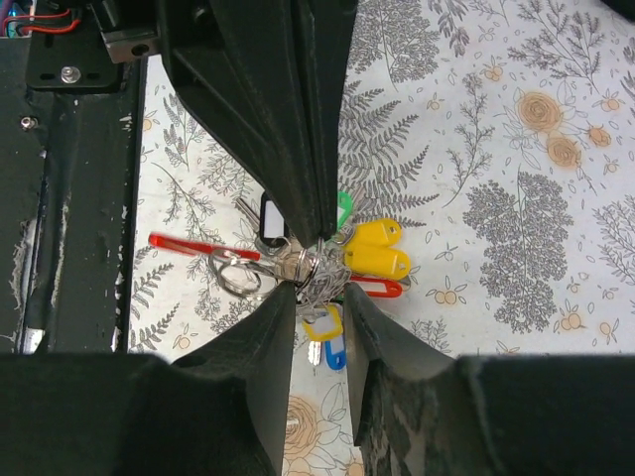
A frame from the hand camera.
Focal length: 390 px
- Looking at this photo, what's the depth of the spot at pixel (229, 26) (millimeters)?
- 91 millimeters
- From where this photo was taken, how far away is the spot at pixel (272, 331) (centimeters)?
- 9 centimeters
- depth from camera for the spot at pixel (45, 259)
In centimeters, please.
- 27 centimeters
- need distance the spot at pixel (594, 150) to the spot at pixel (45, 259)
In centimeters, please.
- 44 centimeters
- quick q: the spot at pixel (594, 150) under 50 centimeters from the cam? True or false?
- true
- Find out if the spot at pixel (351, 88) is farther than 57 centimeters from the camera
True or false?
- false
